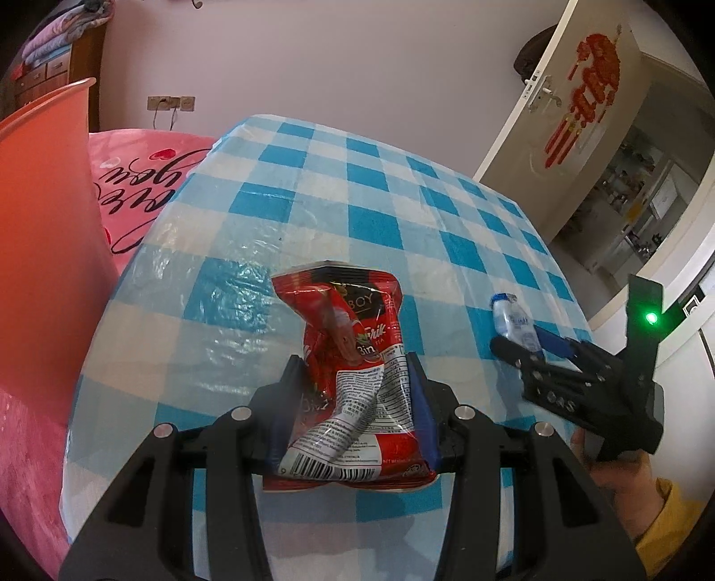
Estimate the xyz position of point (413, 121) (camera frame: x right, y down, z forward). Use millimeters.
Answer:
(317, -904, 1226)

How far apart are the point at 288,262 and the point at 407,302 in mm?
101

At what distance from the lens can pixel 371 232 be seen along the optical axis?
0.267 meters

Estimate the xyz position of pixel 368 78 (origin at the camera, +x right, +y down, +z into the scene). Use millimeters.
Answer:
(77, -1053, 1054)

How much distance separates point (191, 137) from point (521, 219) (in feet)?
2.491

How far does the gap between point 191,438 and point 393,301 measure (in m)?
0.102

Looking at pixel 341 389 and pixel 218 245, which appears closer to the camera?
pixel 341 389

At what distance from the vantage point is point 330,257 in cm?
22.5

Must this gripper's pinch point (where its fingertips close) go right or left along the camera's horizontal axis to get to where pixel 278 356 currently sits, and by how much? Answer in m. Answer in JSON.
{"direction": "left", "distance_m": 0.045}

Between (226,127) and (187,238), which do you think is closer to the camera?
(187,238)

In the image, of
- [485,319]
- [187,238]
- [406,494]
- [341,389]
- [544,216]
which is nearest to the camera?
[341,389]

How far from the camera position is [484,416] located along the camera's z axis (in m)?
0.074

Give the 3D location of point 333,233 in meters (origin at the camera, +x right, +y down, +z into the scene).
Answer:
(-0.018, -0.053, 0.246)

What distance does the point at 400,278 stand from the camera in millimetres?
238

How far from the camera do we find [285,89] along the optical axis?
1082mm

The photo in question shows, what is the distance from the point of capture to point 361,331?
0.112 meters

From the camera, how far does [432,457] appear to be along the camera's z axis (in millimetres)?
67

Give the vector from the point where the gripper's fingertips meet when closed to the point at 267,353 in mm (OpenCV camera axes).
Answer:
(-51, 2, 27)

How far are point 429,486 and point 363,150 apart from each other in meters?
0.444

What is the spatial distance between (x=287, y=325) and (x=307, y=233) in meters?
0.094

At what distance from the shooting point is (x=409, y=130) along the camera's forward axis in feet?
4.169

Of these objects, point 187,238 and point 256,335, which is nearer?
point 256,335

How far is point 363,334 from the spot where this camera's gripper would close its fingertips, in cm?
2.6

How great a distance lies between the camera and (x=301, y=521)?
0.334ft

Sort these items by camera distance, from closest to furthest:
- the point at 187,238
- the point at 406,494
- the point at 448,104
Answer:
the point at 406,494 → the point at 187,238 → the point at 448,104

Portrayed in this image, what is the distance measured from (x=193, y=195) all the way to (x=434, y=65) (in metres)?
1.392

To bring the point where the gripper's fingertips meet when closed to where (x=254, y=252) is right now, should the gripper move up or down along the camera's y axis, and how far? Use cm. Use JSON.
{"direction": "up", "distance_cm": 6.5}
